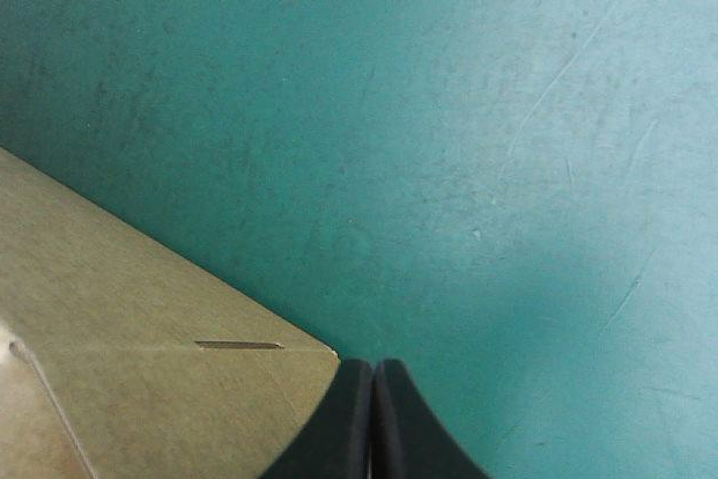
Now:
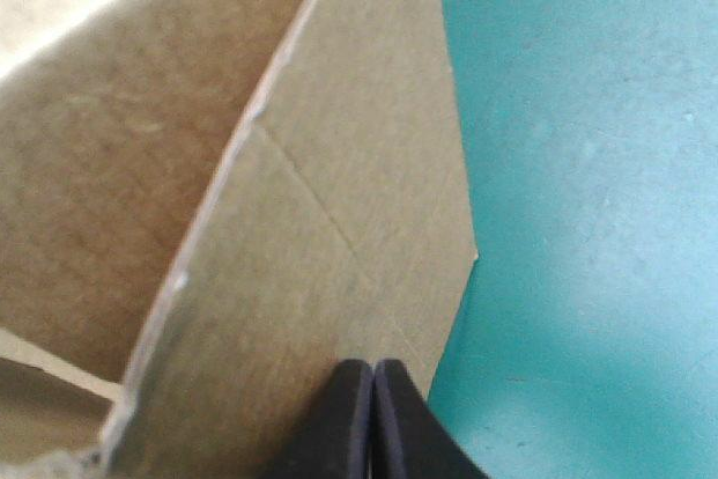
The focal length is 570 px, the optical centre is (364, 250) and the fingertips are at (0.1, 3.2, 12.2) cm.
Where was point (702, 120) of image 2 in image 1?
[487, 236]
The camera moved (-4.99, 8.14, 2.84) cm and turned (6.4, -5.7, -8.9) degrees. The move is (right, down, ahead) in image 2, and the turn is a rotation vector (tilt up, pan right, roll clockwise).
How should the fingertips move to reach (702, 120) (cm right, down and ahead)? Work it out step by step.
In image 1: (487, 236)
Lens distortion: small
Without the rotation = (487, 236) rotated by (-6.4, 5.7, 8.9) degrees = (544, 324)
Shift in y = 324 - 120 = 204 px
Pixels from centre = 324 - 250 = 74 px
Depth = (focal length * move down - pixels from centre * move ahead) / shift = (570 * 8.14 - 74 * 2.84) / 204 = (4639.8 - 210.16) / 204 = 4429.64 / 204 = 21.7 cm
Right of the camera ≈ 12.7 cm
Down from the camera ≈ -4.9 cm
From the fingertips = (right, down, depth) - fingertips = (12.7, -4.9, 21.7) - (0.1, 3.2, 12.2) = (12.6, -8.1, 9.5) cm
Between the fingers? no
